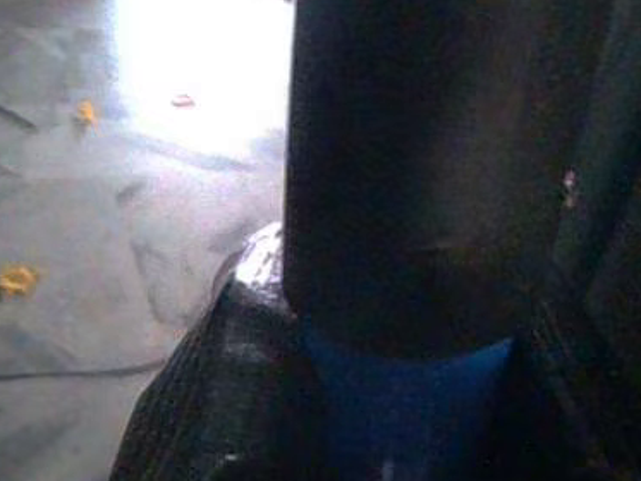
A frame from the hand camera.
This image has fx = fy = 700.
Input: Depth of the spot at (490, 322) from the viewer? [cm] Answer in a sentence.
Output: From where the picture was taken, the spot at (490, 322) is about 6.4 centimetres away.
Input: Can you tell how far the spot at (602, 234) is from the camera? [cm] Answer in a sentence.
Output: By my estimate, the spot at (602, 234) is 82.3 centimetres from the camera.
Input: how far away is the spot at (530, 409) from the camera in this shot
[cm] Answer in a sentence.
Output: The camera depth at the spot at (530, 409) is 6.4 centimetres.
